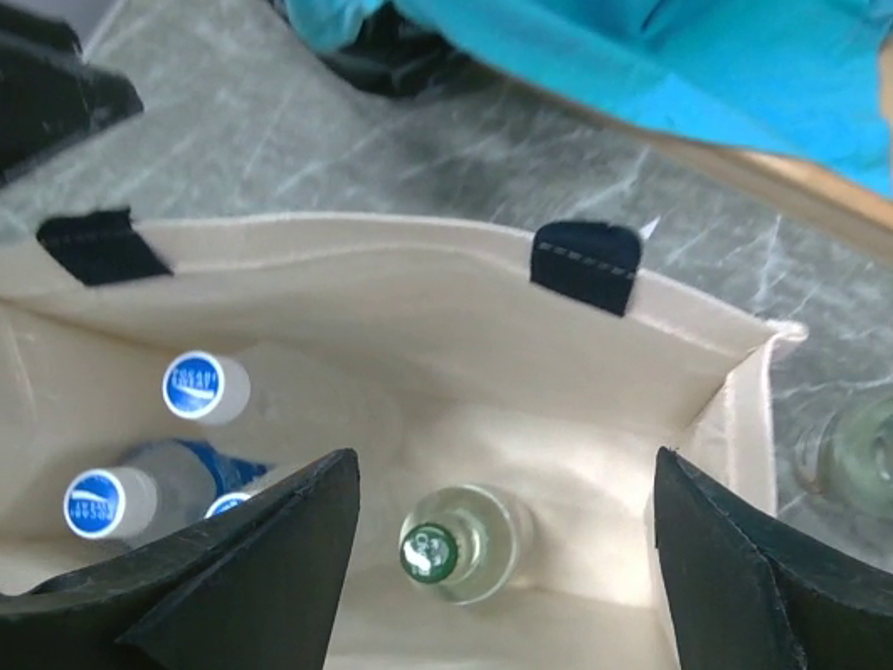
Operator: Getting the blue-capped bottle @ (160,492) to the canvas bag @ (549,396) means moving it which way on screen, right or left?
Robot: Right.
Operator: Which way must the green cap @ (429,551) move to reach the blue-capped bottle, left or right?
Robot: Left.
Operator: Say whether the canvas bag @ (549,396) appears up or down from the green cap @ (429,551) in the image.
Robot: Up.
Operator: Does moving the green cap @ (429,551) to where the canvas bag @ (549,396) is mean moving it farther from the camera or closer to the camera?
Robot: Farther.
